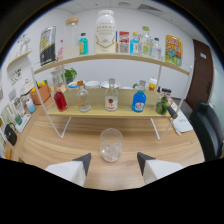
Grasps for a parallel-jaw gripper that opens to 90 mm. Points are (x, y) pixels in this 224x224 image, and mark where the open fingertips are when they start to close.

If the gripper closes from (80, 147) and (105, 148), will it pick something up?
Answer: No

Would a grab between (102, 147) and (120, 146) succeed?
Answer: No

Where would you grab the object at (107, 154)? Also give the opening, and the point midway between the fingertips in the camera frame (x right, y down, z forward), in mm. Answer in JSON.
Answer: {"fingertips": [[97, 141], [124, 141]], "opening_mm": 81, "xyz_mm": [-2, 86, 246]}

